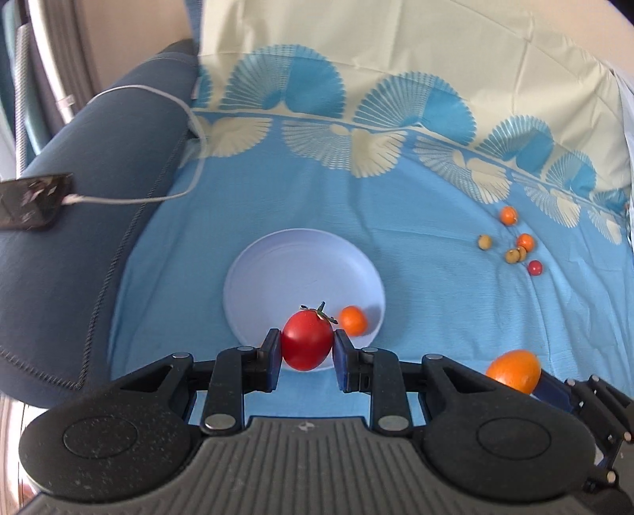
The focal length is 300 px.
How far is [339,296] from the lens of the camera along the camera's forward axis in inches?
14.62

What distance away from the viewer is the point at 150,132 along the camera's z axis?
377 millimetres

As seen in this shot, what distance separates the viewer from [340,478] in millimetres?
43

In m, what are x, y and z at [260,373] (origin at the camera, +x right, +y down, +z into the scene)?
(-0.017, 0.038, 0.099)

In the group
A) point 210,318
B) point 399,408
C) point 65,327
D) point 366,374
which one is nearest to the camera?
point 399,408

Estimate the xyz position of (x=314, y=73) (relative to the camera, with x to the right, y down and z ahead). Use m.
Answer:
(0.010, -0.383, 0.499)

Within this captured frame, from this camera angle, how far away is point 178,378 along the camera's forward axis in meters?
0.078

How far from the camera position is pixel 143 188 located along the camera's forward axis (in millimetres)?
373

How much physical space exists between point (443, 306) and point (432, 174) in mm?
277

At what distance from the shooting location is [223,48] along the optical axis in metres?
0.443

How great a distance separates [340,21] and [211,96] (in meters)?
0.297

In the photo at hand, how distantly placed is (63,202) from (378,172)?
495 millimetres

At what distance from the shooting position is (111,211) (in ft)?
1.003

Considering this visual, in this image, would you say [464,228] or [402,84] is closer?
[464,228]

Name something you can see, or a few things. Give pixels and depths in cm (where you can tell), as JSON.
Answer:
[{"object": "kumquat", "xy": [513, 369]}, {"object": "phone", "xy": [33, 202]}, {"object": "pale blue plate", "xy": [293, 273], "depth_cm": 38.3}, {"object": "white cable", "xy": [130, 201]}, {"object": "blue patterned cloth", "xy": [416, 221], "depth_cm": 46.3}, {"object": "small orange fruit", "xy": [352, 319], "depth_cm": 32.6}]

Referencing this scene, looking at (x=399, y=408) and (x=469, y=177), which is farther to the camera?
(x=469, y=177)

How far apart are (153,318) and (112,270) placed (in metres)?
0.084

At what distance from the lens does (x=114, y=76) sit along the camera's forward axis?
0.635 meters
